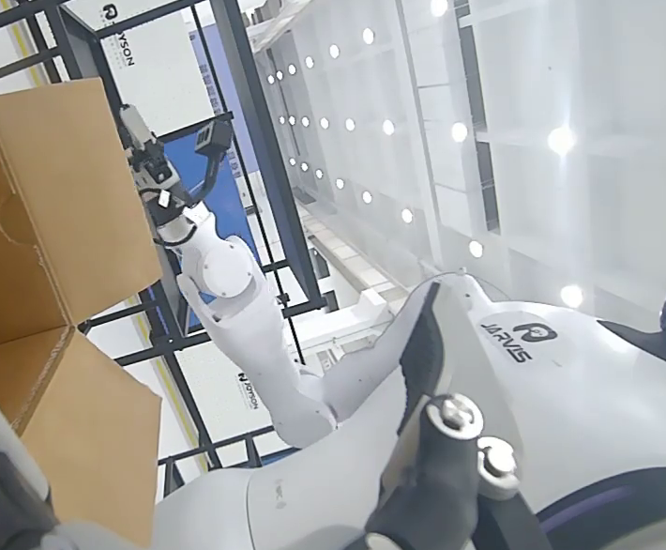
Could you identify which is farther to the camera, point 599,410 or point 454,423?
point 599,410

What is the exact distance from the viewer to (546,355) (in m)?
0.44

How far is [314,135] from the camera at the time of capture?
7.55 meters

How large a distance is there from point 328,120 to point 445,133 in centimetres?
203.7

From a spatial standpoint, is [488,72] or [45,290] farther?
[488,72]

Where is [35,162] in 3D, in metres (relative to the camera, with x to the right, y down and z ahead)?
(-0.275, -0.107, 0.367)

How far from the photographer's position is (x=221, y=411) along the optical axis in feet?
11.15

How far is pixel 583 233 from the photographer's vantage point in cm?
539.7

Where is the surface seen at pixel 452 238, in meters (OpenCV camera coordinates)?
(1.623, -0.506, 6.847)

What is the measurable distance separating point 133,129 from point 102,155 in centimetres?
9.6

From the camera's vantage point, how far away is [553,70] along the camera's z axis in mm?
4976

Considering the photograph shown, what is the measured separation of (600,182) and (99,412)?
18.210ft

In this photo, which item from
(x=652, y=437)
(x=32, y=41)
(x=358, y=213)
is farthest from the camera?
(x=358, y=213)

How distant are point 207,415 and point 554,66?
15.379ft

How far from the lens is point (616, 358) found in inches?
17.59

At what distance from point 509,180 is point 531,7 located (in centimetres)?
181.6

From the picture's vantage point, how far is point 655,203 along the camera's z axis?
15.535 feet

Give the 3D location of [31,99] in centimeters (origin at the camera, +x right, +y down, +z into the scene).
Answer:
(-27.4, -16.5, 35.9)

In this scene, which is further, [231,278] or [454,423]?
[231,278]

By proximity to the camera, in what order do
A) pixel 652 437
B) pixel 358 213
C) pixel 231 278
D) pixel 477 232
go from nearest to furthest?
pixel 652 437 < pixel 231 278 < pixel 477 232 < pixel 358 213

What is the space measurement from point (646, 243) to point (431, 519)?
18.547ft

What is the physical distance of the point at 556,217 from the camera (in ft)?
18.29

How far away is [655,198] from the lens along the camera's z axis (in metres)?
4.72
